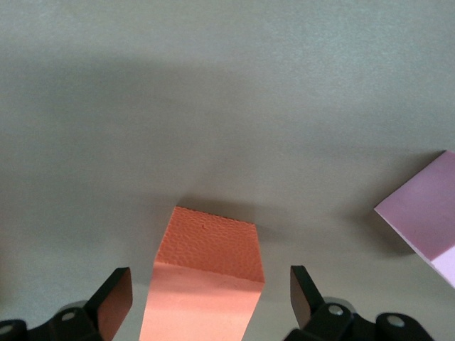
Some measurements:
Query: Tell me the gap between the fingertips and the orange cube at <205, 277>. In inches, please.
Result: about 0.8 inches
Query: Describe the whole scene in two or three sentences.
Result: An orange block with a textured face sits on a plain grey surface, near the bottom of the view and between two black gripper fingers. A purple block is partly cut off by the right edge. Soft shadows fall across the surface.
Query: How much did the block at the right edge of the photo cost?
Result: Can't tell from the photo.
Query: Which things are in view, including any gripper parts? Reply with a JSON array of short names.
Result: ["orange block", "purple block", "black gripper fingers", "grey surface"]
